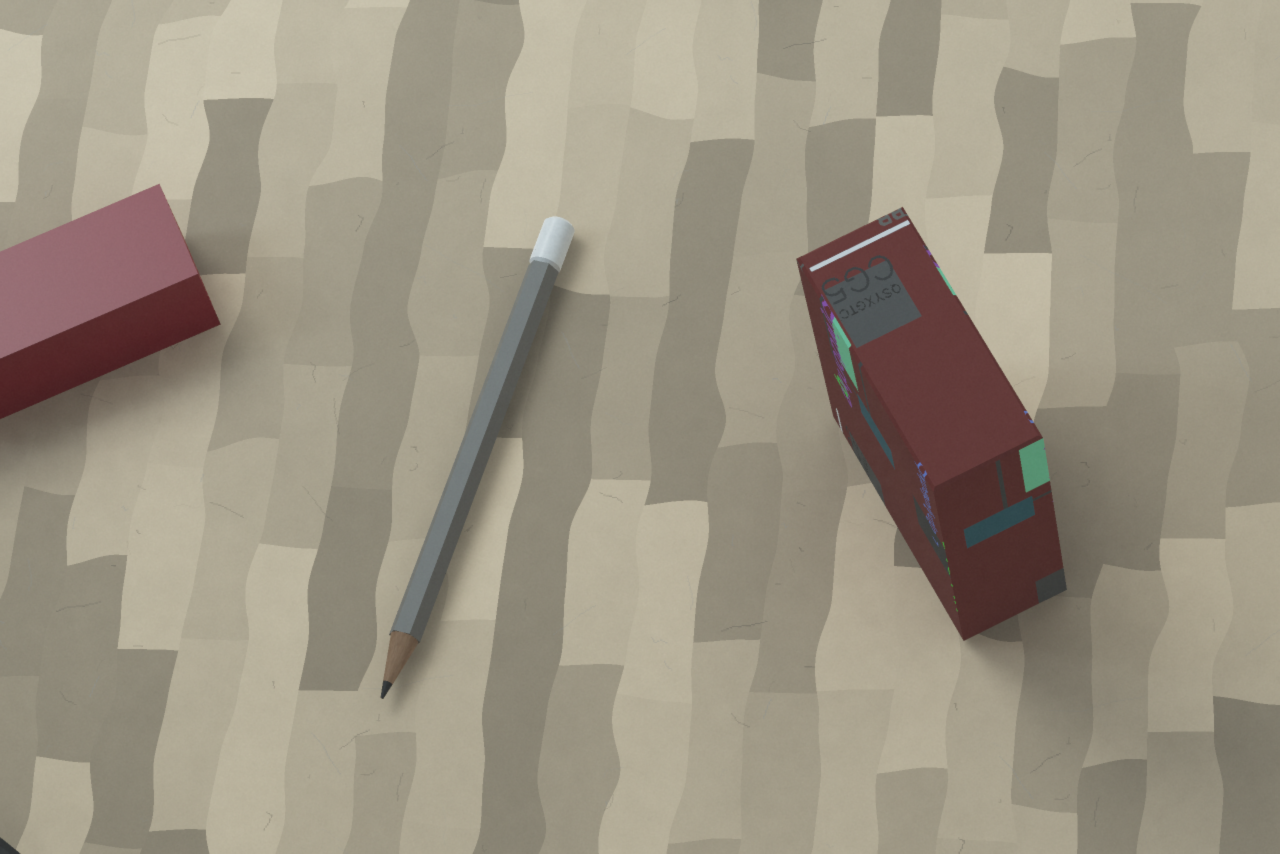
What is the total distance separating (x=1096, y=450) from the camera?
3.847 ft

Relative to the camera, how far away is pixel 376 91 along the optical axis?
1.26m

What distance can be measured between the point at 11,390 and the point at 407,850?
0.553ft

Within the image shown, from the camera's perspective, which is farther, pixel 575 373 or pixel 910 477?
pixel 575 373

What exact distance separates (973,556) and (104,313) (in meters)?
0.24

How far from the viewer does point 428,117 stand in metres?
1.25

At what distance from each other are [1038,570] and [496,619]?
138mm

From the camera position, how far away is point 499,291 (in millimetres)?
1221

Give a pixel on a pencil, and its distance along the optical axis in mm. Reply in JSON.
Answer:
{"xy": [477, 445], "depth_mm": 1191}

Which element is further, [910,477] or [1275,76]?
[1275,76]

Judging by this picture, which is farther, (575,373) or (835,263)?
(575,373)

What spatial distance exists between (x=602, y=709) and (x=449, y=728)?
1.51 inches

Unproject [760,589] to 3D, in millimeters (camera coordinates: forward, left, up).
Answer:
(1168, -30, -40)

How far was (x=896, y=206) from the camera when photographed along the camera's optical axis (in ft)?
3.99

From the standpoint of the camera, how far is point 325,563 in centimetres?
119.0

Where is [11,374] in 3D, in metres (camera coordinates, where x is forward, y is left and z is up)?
(1.210, 0.161, 0.013)

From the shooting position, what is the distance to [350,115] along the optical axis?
1254 millimetres

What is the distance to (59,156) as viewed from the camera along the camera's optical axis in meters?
1.26
